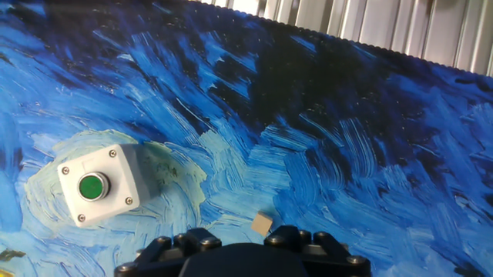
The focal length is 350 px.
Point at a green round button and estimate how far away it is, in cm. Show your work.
Pixel: (91, 187)
Opposite edges: (91, 175), (91, 198)
Size in the image = 198 - 175 = 23 px
Physical size ≈ 2.2 cm
Distance = focal length · physical size / size in the image = 350 · 2.2 / 23 = 33.5 cm
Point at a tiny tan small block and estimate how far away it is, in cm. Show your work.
Pixel: (263, 221)
Opposite edges: (257, 232), (267, 215)
Size in the image = √((267 - 257)² + (232 - 215)²) = 20 px
Physical size ≈ 2.2 cm
Distance = focal length · physical size / size in the image = 350 · 2.2 / 20 = 38.5 cm
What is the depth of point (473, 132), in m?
0.402
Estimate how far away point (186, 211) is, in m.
0.408
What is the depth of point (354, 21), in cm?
41.1
